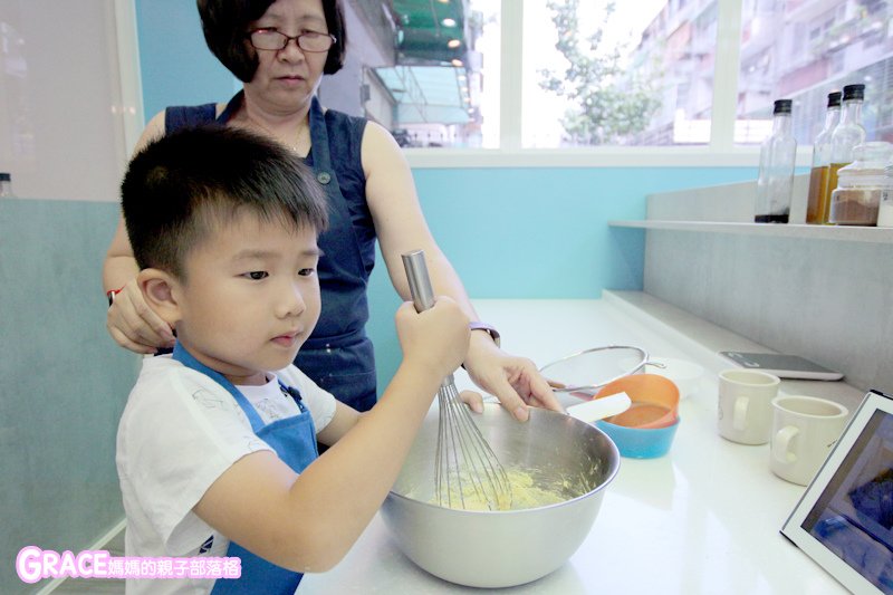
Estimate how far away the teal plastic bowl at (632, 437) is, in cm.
83.6
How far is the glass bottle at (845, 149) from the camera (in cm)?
99.8
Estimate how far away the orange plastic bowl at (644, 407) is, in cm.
93.6
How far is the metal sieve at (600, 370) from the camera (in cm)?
121.6
